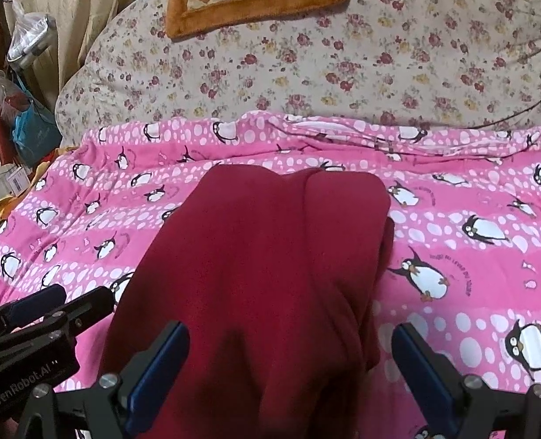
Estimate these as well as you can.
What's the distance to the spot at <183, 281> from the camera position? approximately 16.8 cm
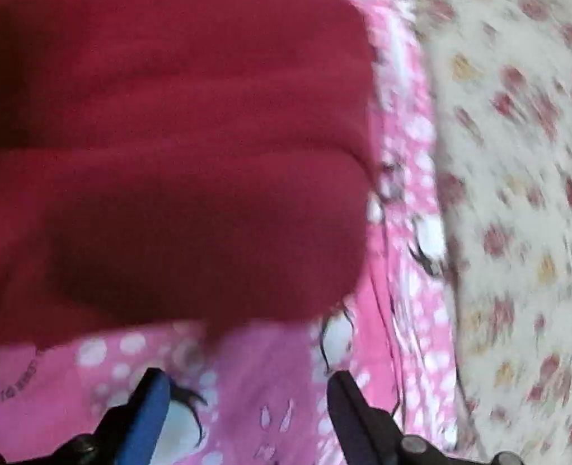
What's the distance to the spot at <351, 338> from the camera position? approximately 24.6 cm
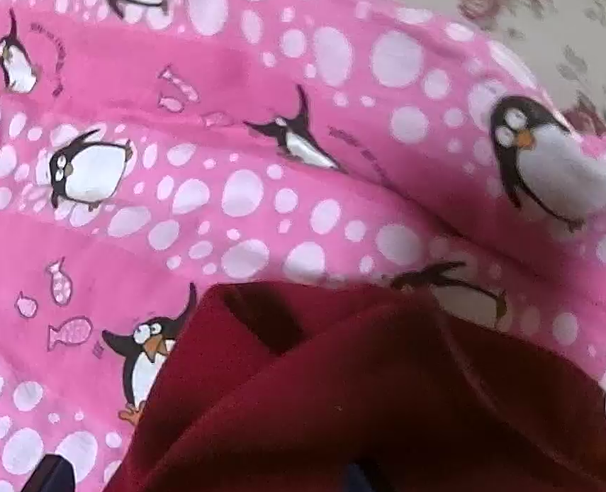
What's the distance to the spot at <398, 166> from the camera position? approximately 17.2 cm
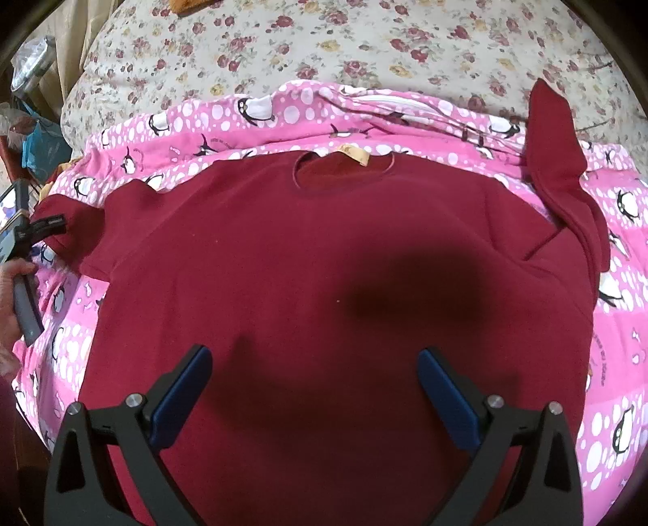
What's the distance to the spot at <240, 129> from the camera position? approximately 27.3 cm
